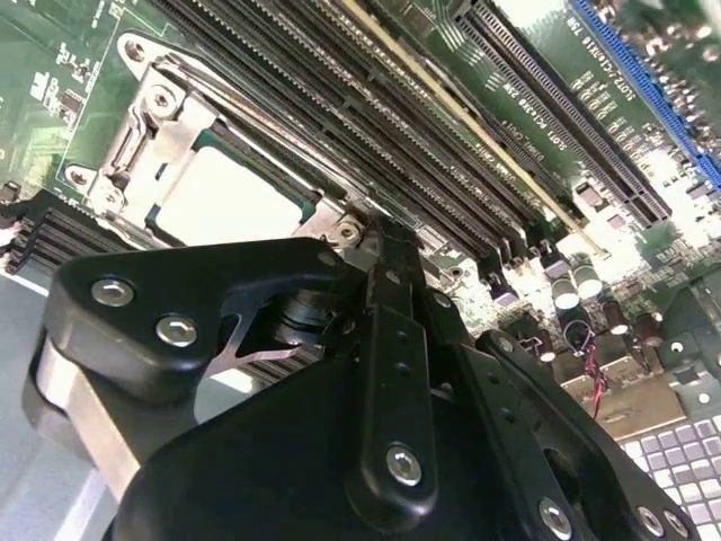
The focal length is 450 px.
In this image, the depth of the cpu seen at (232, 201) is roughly 14.7 centimeters.
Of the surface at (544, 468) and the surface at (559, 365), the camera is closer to the surface at (544, 468).
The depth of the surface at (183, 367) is 6.6 centimeters.
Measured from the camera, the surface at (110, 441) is 6.4 centimeters away.
